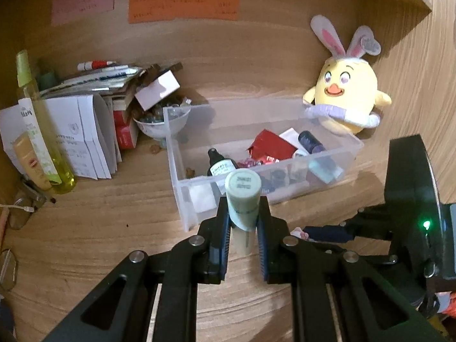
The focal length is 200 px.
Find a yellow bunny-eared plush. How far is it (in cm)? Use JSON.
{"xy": [344, 100], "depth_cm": 34.5}
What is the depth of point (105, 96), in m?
0.219
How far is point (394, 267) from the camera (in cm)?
9.5
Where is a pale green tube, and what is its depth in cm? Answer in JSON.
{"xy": [243, 199], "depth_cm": 8.9}
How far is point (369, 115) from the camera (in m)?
0.332
